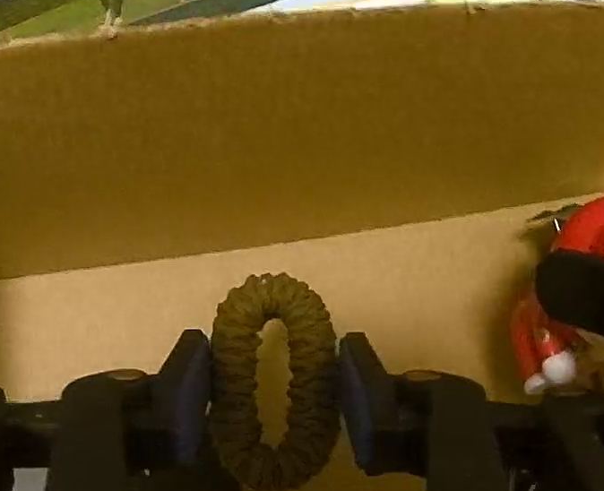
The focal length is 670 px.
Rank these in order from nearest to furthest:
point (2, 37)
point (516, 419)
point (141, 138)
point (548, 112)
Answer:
1. point (516, 419)
2. point (141, 138)
3. point (548, 112)
4. point (2, 37)

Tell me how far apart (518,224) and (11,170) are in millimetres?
209

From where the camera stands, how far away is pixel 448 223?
0.28 m

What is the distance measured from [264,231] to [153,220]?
4.6 cm

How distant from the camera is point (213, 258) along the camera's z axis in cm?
25.7

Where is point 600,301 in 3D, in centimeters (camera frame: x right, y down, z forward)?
(6.9, 1.4, 14.3)

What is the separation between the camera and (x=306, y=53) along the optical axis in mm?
160

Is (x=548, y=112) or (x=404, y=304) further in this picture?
(x=404, y=304)

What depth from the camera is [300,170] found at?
21.3cm

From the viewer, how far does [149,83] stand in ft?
0.51

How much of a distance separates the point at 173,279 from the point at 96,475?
0.589 ft

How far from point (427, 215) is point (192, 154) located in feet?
0.39

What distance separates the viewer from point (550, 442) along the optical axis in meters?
0.09

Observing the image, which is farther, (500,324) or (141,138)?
(500,324)

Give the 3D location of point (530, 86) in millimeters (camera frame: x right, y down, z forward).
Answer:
(72, -49, 196)

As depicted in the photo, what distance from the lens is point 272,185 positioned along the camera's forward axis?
0.715ft

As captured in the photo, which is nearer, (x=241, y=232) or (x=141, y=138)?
(x=141, y=138)

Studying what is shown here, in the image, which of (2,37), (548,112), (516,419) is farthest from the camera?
(2,37)

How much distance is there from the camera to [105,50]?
0.467 ft

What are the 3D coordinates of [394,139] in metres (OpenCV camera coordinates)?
(0.029, -0.033, 0.207)

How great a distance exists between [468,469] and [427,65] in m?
0.13

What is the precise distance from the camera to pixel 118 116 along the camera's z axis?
0.541ft

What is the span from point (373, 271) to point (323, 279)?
0.82 inches
